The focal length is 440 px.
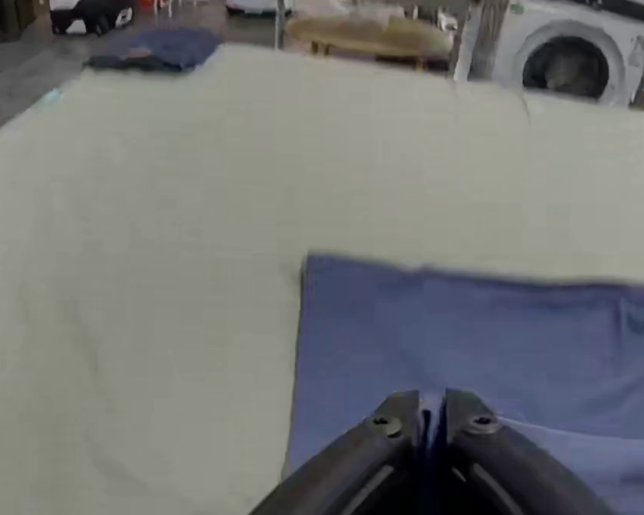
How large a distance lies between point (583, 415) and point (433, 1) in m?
1.537

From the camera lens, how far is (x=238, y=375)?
37.2cm

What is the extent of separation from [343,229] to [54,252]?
0.343m

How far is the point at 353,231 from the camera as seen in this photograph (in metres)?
0.514

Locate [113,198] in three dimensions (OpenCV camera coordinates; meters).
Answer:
(-0.272, -0.067, 0.531)

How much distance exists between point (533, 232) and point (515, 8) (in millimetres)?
1112

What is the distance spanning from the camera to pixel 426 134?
70.9 cm

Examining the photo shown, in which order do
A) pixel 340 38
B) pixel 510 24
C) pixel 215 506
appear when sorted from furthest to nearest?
pixel 340 38 > pixel 510 24 > pixel 215 506

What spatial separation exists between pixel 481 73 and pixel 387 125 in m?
1.053

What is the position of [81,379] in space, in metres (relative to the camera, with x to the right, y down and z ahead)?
(-0.216, 0.110, 0.351)

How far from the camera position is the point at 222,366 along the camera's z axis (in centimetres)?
37.7

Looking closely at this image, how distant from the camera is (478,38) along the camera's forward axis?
1.522 metres

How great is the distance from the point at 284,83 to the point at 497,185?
1.567ft

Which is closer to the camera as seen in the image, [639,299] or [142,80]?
[639,299]

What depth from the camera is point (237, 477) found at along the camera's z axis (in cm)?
30.7

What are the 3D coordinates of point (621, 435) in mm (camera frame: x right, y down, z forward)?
(261, 176, 317)

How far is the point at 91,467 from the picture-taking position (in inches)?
11.76

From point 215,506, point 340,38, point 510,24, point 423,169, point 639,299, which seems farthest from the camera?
point 340,38

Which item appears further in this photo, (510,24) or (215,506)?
(510,24)

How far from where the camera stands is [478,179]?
61.0cm

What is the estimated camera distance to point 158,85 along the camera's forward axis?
788 millimetres

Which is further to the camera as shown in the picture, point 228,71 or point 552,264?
point 228,71

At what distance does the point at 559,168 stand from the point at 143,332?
25.92 inches
